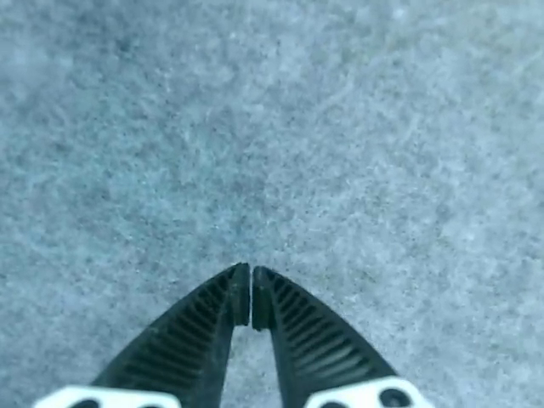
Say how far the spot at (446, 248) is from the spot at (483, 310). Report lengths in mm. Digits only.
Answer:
27
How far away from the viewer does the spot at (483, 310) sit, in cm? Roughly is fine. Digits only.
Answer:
14
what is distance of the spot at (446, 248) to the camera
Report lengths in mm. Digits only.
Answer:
139
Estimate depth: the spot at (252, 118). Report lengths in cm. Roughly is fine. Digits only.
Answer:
13
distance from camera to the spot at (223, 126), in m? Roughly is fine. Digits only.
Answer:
0.13
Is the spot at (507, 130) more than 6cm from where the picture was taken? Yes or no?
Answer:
yes
